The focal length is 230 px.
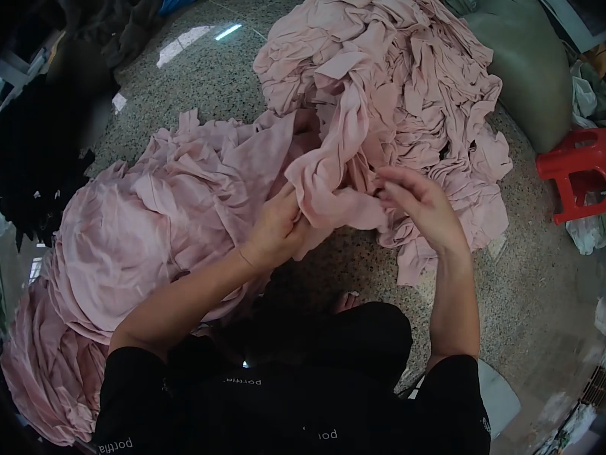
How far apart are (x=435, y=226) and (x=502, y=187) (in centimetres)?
79.8

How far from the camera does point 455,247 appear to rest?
228 millimetres

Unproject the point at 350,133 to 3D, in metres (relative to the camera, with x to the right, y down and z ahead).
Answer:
(0.071, -0.143, 0.329)

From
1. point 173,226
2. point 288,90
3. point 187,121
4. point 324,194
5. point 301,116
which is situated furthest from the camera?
point 187,121

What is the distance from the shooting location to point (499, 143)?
1.857 feet

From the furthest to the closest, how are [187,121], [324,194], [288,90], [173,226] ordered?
[187,121]
[288,90]
[173,226]
[324,194]

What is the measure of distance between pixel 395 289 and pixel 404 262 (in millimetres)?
86

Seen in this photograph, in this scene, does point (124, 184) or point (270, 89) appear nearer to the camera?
point (124, 184)

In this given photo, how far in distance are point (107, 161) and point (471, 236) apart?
1236mm

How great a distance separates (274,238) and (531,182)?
1.200 meters

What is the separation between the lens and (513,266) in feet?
2.196

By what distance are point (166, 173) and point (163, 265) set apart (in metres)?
0.180

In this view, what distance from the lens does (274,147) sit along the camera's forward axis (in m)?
0.461

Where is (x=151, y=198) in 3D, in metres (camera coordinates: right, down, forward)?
(-0.255, -0.046, 0.328)

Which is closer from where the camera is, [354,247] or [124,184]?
[124,184]

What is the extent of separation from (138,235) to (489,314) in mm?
1147

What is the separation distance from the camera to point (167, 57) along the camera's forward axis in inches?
24.10

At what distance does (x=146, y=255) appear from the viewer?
33.8 cm

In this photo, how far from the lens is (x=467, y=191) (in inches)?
19.91

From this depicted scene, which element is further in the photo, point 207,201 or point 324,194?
point 207,201

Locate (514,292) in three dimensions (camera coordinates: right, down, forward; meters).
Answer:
(0.923, 0.295, 0.674)

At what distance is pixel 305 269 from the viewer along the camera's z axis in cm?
62.4

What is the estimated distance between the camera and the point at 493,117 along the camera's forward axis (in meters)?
0.667
